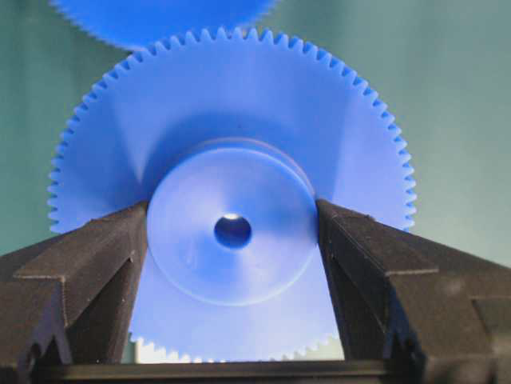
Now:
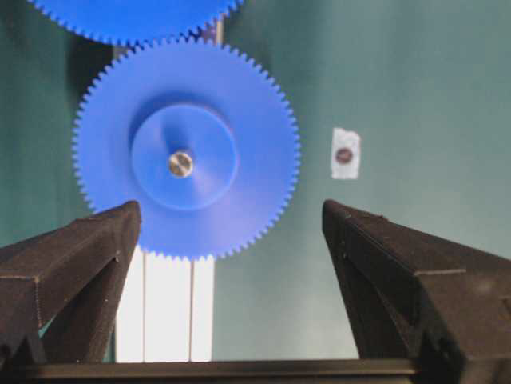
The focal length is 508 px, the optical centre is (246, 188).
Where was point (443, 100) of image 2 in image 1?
[463, 116]
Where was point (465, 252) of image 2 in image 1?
on the gripper
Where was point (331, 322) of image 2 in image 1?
hidden
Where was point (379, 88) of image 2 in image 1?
[402, 102]
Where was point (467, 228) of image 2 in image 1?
[477, 237]
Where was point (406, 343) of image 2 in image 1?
on the gripper
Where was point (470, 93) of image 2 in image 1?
[490, 110]
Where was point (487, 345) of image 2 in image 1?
on the gripper
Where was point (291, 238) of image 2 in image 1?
hidden
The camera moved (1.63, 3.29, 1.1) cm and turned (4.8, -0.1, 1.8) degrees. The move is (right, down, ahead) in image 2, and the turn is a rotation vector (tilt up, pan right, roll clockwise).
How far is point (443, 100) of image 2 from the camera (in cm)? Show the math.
Same point in image 1: (463, 116)
Lens distortion: small
Corrected for the turn = (463, 116) rotated by (-4.8, 0.1, -1.8) degrees = (460, 152)
Shift in y = 152 - 100 = 52 px
Pixels from centre = 152 - 188 = -36 px
Depth = (focal length * move down - pixels from centre * move ahead) / shift = (508 * 3.29 - (-36) * 1.1) / 52 = (1671.32 - (-39.6)) / 52 = 1710.92 / 52 = 32.9 cm
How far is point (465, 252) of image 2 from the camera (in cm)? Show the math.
Same point in image 1: it moves with the camera, so can't triangulate
Depth: about 10.8 cm
